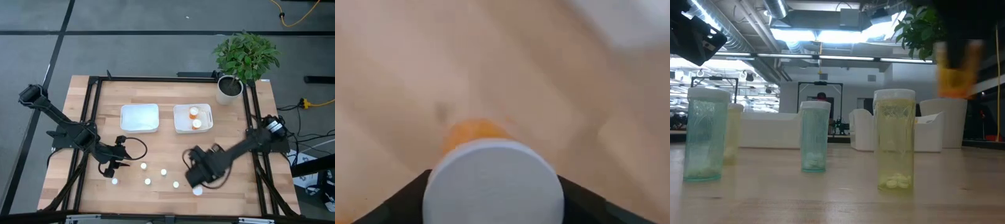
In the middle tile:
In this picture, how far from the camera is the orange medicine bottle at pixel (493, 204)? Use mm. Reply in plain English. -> Relative to the camera, the orange medicine bottle at pixel (493, 204) sits at a depth of 78 mm.
